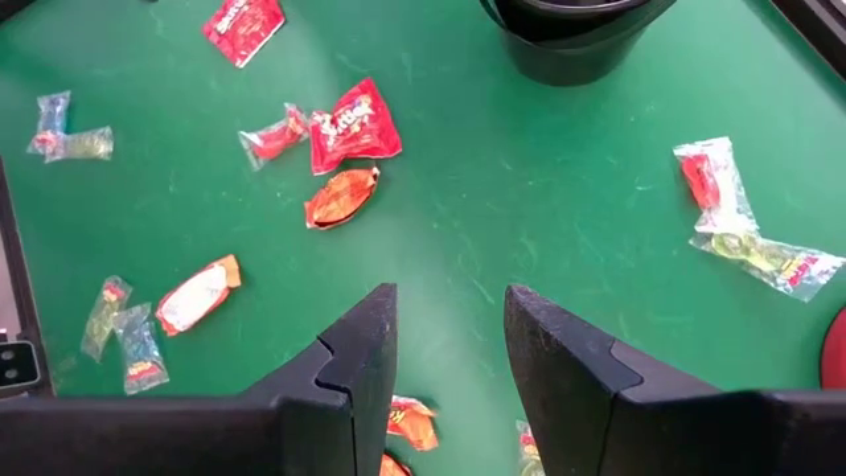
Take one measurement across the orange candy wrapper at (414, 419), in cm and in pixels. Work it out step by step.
True span ~ 3.1 cm
Edges: (411, 444), (418, 400)
Span in pixels = sqrt((418 - 411)**2 + (444 - 400)**2) = 45 px
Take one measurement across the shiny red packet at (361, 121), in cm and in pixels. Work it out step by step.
True span ~ 6.9 cm
Edges: (312, 134), (389, 115)
Span in pixels = sqrt((389 - 312)**2 + (134 - 115)**2) = 79 px
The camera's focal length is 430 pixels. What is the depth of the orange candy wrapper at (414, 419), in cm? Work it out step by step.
Depth = focal length * true span / span in pixels = 430 * 3.1 / 45 = 29.6 cm
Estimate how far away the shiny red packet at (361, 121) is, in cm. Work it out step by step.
Depth = focal length * true span / span in pixels = 430 * 6.9 / 79 = 37.6 cm
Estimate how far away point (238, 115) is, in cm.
42.2
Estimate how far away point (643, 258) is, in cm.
32.0
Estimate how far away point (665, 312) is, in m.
0.310
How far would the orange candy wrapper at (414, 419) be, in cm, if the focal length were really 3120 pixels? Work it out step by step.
Depth = focal length * true span / span in pixels = 3120 * 3.1 / 45 = 214.9 cm
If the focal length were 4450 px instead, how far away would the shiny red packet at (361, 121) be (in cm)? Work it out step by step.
Depth = focal length * true span / span in pixels = 4450 * 6.9 / 79 = 388.7 cm
